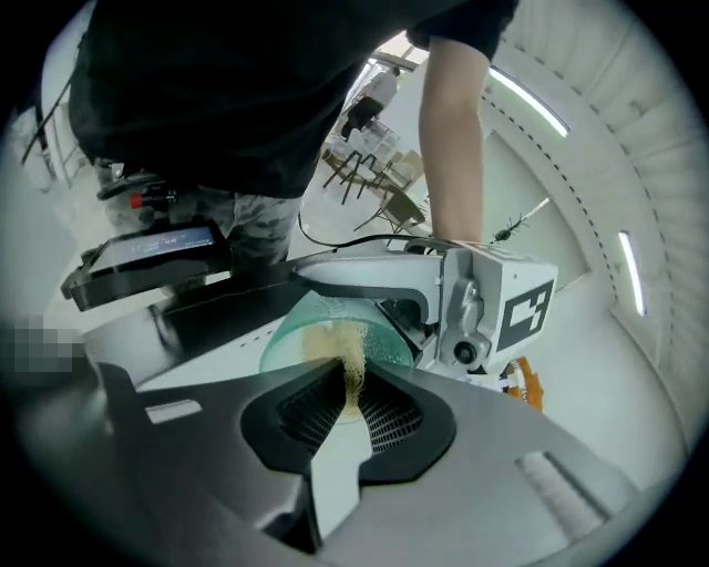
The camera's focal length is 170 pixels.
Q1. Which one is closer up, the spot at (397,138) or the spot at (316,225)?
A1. The spot at (316,225)

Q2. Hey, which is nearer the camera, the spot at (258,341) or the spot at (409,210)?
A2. The spot at (258,341)

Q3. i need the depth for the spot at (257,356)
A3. 0.19 m

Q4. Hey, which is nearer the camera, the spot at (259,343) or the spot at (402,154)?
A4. The spot at (259,343)

